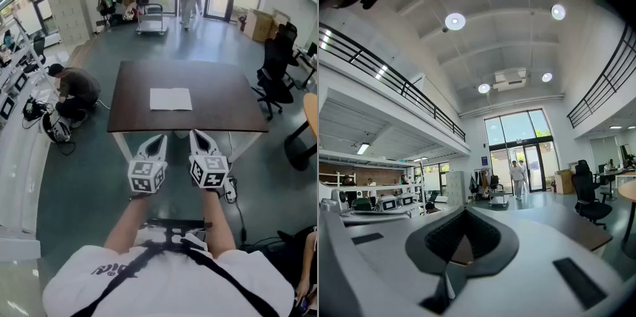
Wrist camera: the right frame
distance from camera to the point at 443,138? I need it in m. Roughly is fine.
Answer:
Looks like 2.68m.
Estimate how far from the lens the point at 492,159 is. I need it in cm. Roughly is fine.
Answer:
Around 499cm.
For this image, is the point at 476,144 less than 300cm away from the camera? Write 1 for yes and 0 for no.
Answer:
0
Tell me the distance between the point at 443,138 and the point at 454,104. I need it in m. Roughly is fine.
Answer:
Straight line: 2.82m.
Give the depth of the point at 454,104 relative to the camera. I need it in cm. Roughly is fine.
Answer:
It's 438cm away.
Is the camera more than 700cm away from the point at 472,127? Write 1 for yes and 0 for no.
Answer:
0
